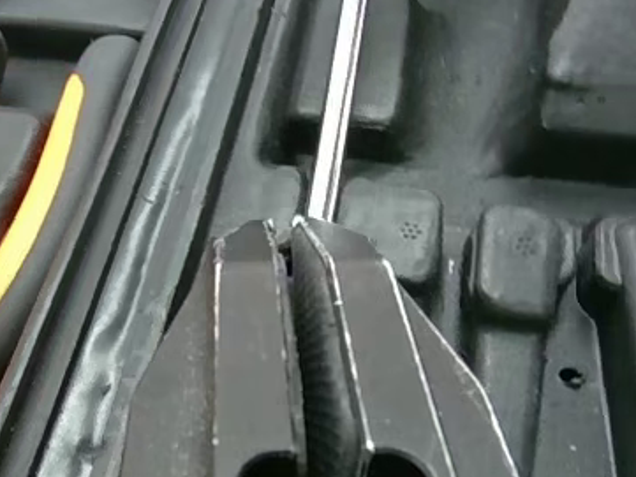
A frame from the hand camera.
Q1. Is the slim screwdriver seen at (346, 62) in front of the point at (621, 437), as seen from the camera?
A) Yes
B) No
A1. B

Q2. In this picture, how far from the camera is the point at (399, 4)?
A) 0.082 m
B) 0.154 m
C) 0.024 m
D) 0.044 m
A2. B

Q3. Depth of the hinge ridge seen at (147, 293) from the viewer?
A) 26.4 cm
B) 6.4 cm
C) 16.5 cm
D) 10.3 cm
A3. D

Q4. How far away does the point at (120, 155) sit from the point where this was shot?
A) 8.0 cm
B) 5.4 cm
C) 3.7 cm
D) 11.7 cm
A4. D

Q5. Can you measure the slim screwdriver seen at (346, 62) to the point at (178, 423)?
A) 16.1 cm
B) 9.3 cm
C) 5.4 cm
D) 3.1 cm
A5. B

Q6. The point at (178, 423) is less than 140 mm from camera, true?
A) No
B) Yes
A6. B

